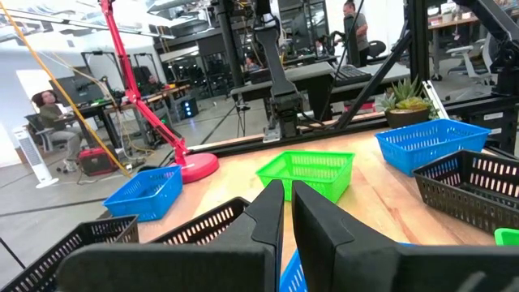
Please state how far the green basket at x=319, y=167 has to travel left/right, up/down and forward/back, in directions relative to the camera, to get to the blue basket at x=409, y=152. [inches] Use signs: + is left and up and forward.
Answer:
-5.3, 1.2, -2.9
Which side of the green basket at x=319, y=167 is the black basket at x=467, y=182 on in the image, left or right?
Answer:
right
